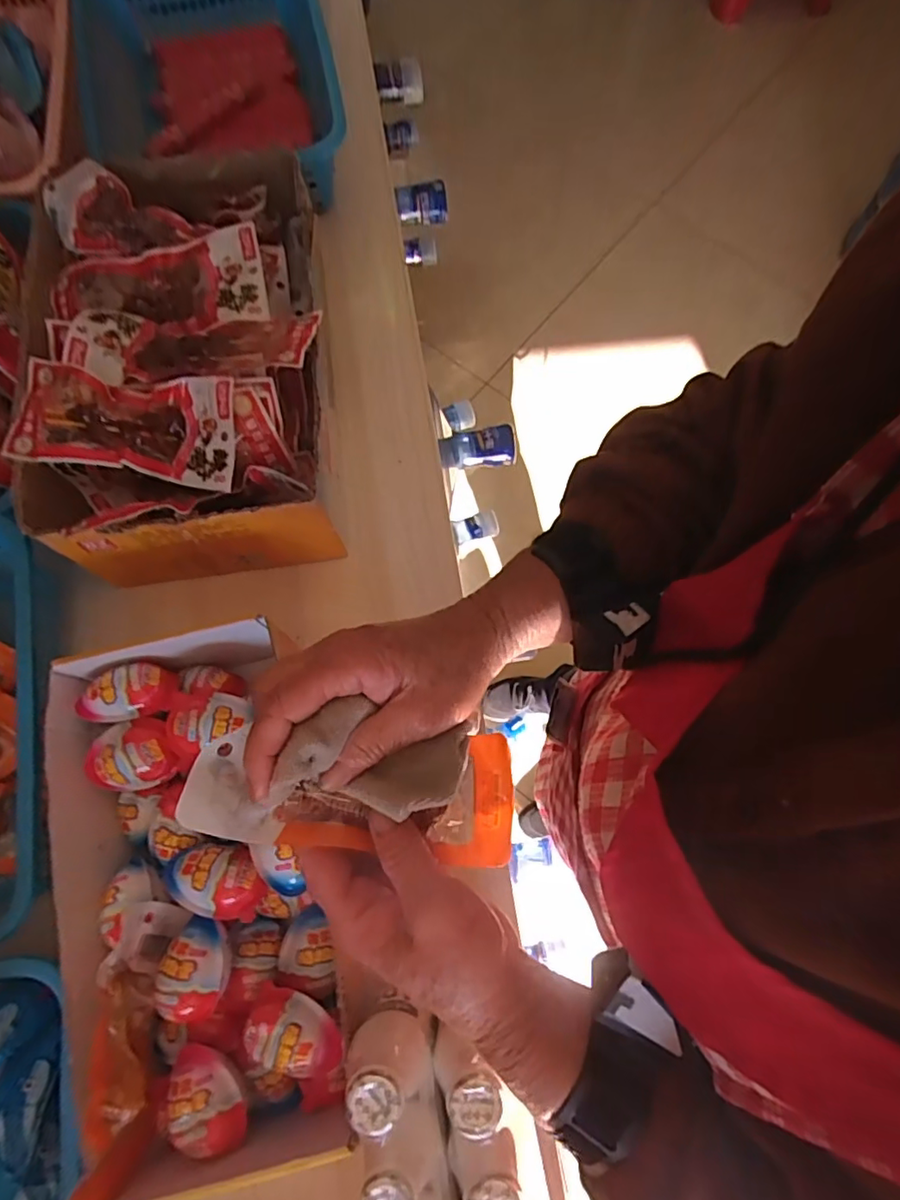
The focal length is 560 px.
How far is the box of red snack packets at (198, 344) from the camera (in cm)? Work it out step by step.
Endpoints: (176, 160), (176, 581)
Physical span ≈ 38.0 cm
Span in the image = 581 - 160 = 421 px
Depth = focal length × physical span / span in the image = 560 × 38.0 / 421 = 50.5 cm
